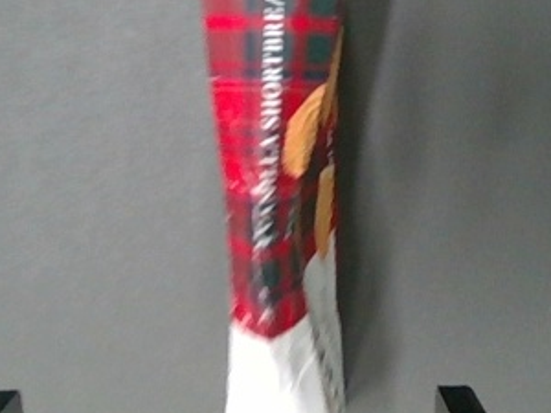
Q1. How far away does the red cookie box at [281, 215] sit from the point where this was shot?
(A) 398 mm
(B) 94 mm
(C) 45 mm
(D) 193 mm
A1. (D)

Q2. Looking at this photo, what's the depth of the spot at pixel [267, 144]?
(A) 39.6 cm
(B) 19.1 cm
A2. (B)

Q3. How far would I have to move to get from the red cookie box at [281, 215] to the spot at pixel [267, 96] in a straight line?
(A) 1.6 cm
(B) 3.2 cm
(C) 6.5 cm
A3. (B)

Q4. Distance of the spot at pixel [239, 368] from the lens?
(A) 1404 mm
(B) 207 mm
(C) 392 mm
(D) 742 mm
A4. (B)

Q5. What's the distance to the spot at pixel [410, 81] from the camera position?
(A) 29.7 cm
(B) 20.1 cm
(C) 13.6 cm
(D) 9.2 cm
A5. (A)

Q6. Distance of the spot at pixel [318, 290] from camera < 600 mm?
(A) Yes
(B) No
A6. (A)

